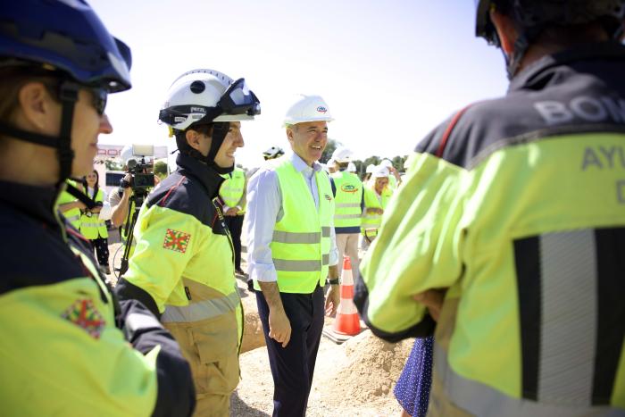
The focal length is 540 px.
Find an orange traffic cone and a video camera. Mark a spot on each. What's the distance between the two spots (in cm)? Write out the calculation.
Orange traffic cone: at (346, 304), depth ≈ 487.2 cm
Video camera: at (141, 169), depth ≈ 458.3 cm
Difference across the image ≈ 212.7 cm
Depth difference = 487.2 − 458.3 = 28.9 cm
Straight-line distance = √(difference across the image² + depth difference²) = √(212.7² + 28.9²) = 214.7 cm
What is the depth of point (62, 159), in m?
1.865
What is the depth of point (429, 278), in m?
1.830
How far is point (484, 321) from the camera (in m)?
1.770
